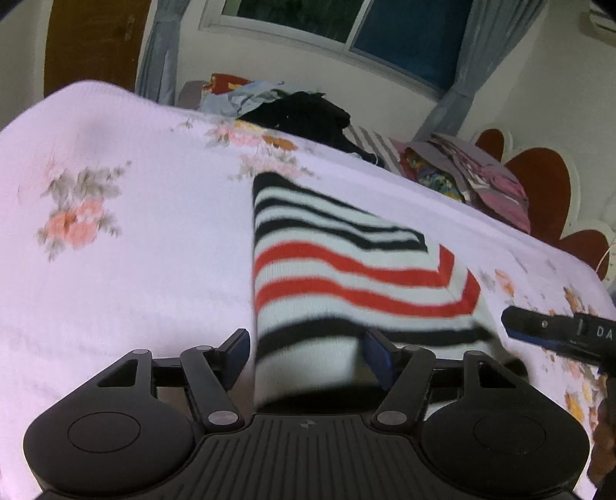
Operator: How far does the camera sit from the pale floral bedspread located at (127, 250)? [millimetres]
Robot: Roughly 196mm from the viewpoint.
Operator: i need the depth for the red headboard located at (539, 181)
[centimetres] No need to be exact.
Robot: Approximately 121cm.
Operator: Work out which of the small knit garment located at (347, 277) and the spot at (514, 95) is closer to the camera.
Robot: The small knit garment located at (347, 277) is nearer the lens.
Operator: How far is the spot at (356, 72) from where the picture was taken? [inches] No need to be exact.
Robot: I'd estimate 56in.
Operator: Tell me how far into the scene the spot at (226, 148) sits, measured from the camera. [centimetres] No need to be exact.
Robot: The depth is 34cm.
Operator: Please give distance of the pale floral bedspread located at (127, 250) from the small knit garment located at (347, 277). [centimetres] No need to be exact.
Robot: Approximately 18cm.
